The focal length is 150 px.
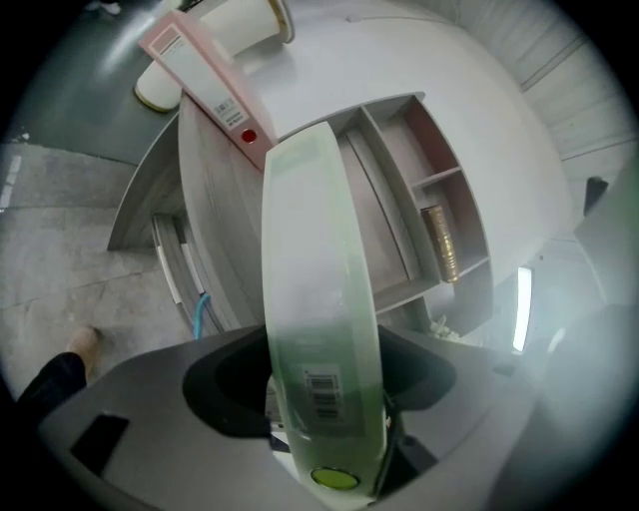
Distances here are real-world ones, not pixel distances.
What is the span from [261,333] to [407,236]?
0.54m

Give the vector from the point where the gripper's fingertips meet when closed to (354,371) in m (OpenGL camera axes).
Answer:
(0.011, -0.013, 0.038)

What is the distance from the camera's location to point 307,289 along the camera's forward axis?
0.292 ft

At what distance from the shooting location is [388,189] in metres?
0.48

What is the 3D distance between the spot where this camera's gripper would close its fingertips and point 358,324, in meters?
0.04

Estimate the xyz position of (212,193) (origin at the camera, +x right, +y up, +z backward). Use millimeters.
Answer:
(-121, 69, -140)

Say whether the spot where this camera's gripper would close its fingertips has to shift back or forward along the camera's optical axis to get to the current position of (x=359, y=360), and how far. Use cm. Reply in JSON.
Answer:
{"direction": "back", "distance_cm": 3.8}

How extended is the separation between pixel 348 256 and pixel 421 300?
18.52 inches

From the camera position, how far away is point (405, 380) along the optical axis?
6.4 centimetres

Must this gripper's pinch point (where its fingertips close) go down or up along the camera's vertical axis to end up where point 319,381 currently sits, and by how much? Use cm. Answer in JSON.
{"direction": "down", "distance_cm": 2.5}

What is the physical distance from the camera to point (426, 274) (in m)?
0.45

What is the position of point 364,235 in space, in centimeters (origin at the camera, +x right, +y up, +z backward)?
(15.6, 7.1, -52.4)

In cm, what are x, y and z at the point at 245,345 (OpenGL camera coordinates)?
(-4.3, -5.1, -7.2)

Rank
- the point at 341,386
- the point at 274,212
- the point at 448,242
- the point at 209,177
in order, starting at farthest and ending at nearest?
the point at 448,242
the point at 209,177
the point at 274,212
the point at 341,386

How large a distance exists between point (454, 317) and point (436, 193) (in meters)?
0.51

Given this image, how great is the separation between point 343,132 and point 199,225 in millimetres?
577

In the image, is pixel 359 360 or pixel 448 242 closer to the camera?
pixel 359 360

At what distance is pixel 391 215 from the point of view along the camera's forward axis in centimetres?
49.0

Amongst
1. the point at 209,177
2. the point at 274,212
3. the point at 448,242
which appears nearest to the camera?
the point at 274,212

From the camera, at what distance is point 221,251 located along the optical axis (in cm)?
13.1

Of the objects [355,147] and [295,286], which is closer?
[295,286]

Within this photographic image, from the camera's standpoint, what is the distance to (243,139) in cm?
20.9

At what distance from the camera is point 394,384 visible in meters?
0.07

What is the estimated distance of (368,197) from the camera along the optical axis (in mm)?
502

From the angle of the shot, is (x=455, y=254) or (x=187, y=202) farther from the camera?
(x=455, y=254)

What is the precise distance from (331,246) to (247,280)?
0.11 m

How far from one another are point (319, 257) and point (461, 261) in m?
0.59
